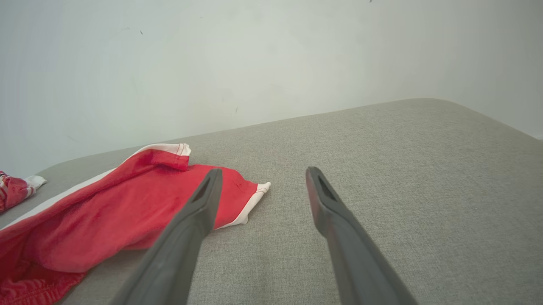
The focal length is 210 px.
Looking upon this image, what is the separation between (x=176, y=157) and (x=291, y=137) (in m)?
0.190

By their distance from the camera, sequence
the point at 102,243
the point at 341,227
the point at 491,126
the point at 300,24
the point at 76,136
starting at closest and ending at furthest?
the point at 341,227 < the point at 102,243 < the point at 491,126 < the point at 300,24 < the point at 76,136

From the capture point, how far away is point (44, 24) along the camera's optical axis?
20.18 inches

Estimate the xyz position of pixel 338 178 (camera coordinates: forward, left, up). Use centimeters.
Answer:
(25.1, -8.3, -3.2)

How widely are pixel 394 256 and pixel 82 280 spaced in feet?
0.986

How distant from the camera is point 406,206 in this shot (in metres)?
0.204

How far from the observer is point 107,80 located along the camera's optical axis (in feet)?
1.904

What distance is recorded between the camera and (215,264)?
191mm

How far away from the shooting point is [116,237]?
7.22 inches

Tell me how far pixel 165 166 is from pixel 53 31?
0.628m

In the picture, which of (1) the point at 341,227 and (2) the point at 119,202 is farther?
(2) the point at 119,202

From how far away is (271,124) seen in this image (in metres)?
0.444

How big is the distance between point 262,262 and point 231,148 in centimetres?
21.8

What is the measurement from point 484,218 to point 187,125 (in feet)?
2.170

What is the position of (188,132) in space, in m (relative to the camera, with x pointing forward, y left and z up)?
(0.652, 0.258, 0.061)

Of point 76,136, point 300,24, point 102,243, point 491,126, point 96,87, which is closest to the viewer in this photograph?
point 102,243

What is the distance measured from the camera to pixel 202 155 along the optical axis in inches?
14.22

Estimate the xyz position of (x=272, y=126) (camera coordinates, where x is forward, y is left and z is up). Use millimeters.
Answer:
(432, -4, 53)

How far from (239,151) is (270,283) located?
0.218m

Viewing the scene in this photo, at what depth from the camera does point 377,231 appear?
18.9 centimetres

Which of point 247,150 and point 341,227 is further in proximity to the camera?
point 247,150

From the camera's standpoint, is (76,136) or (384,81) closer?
(384,81)

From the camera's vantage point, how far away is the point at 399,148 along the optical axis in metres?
0.285
